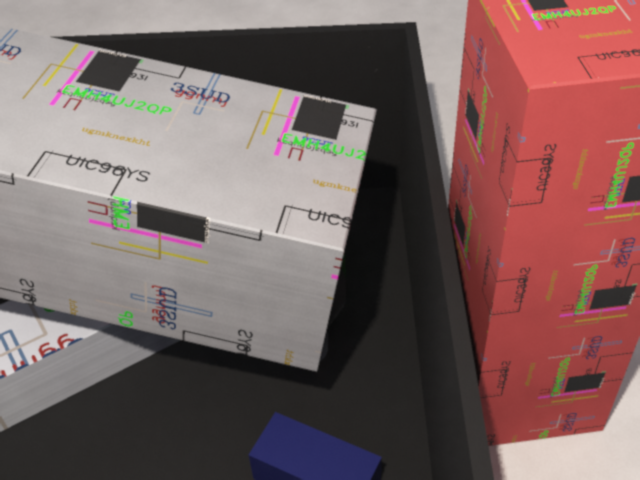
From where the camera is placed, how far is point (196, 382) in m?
0.43

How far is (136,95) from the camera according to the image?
1.201 feet

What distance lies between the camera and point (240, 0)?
715 millimetres

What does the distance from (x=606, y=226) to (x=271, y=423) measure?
18.0 cm

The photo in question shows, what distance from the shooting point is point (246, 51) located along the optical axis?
0.46 meters

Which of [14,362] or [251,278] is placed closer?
[251,278]

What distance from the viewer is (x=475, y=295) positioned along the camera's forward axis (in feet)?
1.13

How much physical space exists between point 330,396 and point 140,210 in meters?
0.16

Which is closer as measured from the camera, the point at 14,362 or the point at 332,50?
the point at 14,362

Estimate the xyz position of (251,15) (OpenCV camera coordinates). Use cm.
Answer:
(-5.9, -19.3, 69.6)

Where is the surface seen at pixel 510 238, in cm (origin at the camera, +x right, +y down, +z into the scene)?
(6.9, -0.1, 29.3)

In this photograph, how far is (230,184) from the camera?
331 mm

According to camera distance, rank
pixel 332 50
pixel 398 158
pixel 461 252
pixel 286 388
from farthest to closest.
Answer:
pixel 398 158, pixel 332 50, pixel 286 388, pixel 461 252

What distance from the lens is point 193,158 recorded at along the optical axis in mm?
340

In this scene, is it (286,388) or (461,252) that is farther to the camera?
(286,388)

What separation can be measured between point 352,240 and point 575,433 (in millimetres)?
173

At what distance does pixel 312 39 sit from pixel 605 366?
0.23 meters

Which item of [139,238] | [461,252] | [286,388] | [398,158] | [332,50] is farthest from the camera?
[398,158]

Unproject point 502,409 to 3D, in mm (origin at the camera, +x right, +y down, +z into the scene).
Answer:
(84, 78, 375)

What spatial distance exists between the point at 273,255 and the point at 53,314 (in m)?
0.15

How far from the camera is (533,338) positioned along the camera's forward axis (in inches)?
13.31

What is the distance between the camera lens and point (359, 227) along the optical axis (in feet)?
1.66

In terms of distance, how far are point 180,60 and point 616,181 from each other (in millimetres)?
269
